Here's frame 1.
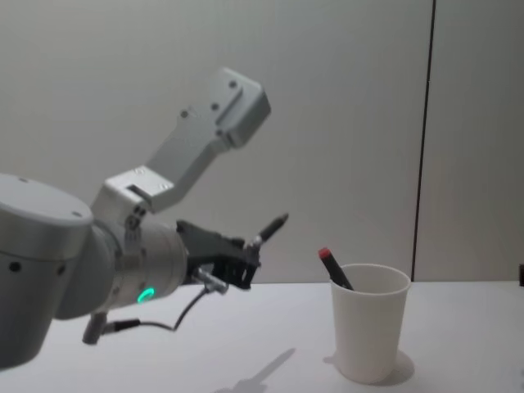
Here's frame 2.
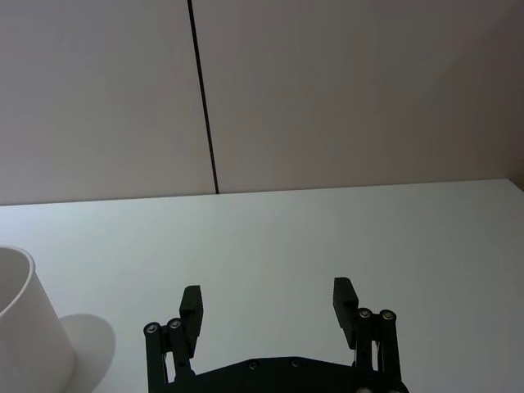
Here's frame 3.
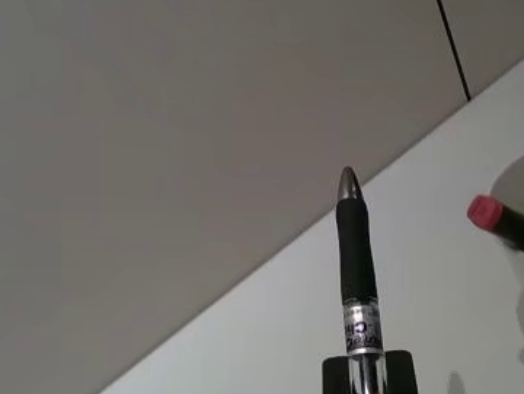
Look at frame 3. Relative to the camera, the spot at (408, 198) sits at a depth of 41.9 centimetres.
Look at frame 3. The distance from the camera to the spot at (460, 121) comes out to 45.1 centimetres.
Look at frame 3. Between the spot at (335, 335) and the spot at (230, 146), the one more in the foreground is the spot at (335, 335).
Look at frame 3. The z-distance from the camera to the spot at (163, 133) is 43.3 centimetres.
